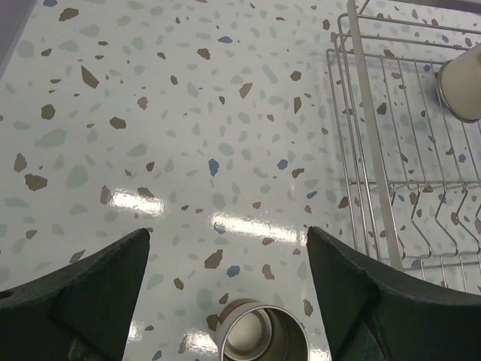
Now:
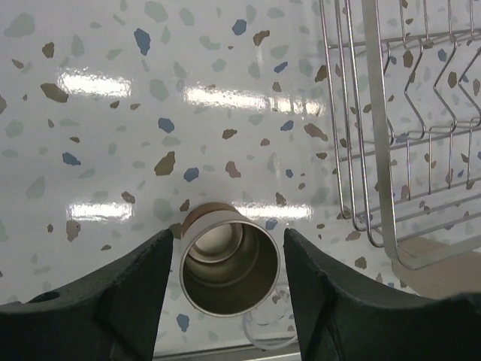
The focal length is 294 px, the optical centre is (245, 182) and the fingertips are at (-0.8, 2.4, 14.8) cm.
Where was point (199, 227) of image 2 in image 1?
[234, 315]
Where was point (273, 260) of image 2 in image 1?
[304, 350]
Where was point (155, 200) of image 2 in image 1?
[199, 289]
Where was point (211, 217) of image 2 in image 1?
[245, 306]
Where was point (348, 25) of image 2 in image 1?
[363, 169]
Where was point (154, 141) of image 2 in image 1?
[208, 239]
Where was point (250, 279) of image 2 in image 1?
out of view
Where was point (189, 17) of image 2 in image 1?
[248, 155]
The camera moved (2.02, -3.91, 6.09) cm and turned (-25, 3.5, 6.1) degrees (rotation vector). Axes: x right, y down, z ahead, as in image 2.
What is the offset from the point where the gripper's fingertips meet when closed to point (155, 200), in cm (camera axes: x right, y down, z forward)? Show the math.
Same point in image 1: (199, 289)
Lens distortion: small
Without the rotation = (199, 289) rotated by (25, -3.5, -6.1) degrees = (188, 162)
Disparity in y = 162 - 200 = -38 px
Pixels from centre = 162 - 182 = -20 px
Depth = (focal length * move down - pixels from centre * move ahead) / disparity = (294 * (-3.91) - (-20) * 6.09) / (-38) = (-1149.54 - (-121.8)) / (-38) = -1027.74 / (-38) = 27.0 cm
Right of the camera = (x - centre x) * depth / focal length = (155 - 245) * 27.0 / 294 = -8.3 cm
Down from the camera = (y - centre y) * depth / focal length = (200 - 182) * 27.0 / 294 = 1.7 cm
Offset = (right, down, depth) - fingertips = (-8.3, 1.7, 27.0) - (-0.8, 2.4, 14.8) = (-7.5, -0.7, 12.2) cm
Between the fingers? no
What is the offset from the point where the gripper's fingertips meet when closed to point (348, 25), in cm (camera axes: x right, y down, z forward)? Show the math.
Same point in image 1: (363, 169)
Lens distortion: small
Without the rotation = (363, 169) rotated by (25, -3.5, -6.1) degrees = (347, 17)
Disparity in y = 17 - 25 = -8 px, too small to triangulate
Depth by eye ~ 25.6 cm
Right of the camera ~ 9.1 cm
Down from the camera ~ -13.9 cm
Offset = (right, down, depth) - fingertips = (9.1, -13.9, 25.6) - (-0.8, 2.4, 14.8) = (9.9, -16.3, 10.8) cm
Between the fingers? no
